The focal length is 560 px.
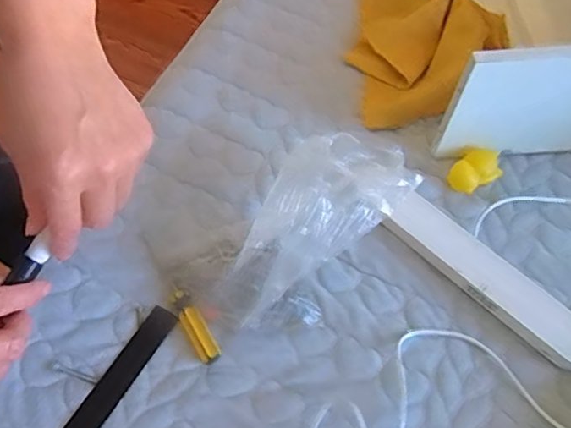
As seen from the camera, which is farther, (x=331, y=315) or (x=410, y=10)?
(x=410, y=10)

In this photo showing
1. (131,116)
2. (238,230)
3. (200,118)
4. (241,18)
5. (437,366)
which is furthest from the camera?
(241,18)

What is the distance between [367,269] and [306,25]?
1.014 ft

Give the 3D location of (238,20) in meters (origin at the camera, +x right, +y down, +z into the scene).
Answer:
(-0.055, -0.228, 0.654)

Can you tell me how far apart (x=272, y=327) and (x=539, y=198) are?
0.963ft

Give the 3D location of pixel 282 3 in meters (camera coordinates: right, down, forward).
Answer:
(-0.004, -0.254, 0.671)

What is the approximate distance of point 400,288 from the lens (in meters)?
0.52

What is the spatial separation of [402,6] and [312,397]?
451 mm

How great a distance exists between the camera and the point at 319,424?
1.464ft

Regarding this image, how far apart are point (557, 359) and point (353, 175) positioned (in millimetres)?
234

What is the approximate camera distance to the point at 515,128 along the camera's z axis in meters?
0.55

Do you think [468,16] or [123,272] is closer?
[123,272]

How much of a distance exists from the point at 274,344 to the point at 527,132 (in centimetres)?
32.9

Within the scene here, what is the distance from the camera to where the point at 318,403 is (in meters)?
0.45

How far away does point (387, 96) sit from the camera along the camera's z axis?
61.0 cm

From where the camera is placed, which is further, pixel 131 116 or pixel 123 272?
pixel 123 272

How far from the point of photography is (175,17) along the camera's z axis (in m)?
1.27

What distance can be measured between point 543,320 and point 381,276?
5.49 inches

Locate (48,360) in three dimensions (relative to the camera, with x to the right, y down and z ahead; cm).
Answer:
(-19.6, 12.1, 45.8)

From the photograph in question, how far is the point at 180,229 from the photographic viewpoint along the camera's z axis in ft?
1.71

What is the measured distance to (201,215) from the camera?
534mm

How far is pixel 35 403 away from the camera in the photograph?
43.9cm

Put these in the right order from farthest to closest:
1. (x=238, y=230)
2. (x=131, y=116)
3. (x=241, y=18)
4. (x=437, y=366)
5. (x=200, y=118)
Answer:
(x=241, y=18) → (x=200, y=118) → (x=238, y=230) → (x=437, y=366) → (x=131, y=116)
